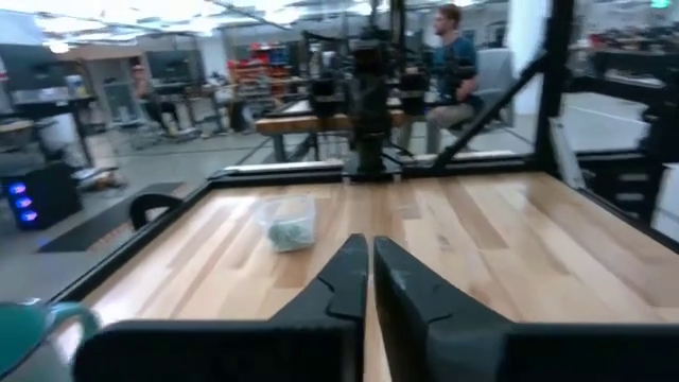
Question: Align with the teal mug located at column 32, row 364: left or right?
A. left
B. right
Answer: A

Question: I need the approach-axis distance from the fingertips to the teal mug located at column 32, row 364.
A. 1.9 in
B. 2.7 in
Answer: B

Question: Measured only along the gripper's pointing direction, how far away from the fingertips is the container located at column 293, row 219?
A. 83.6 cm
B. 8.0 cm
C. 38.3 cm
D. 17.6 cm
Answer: C

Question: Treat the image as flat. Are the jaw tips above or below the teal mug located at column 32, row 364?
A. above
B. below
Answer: A

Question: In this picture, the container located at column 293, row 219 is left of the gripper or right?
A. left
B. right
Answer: A

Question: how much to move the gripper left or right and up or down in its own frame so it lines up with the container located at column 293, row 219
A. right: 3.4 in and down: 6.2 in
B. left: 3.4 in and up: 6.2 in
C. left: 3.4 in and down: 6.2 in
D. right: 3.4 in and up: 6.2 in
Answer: C

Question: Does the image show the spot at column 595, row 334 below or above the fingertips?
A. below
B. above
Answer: A

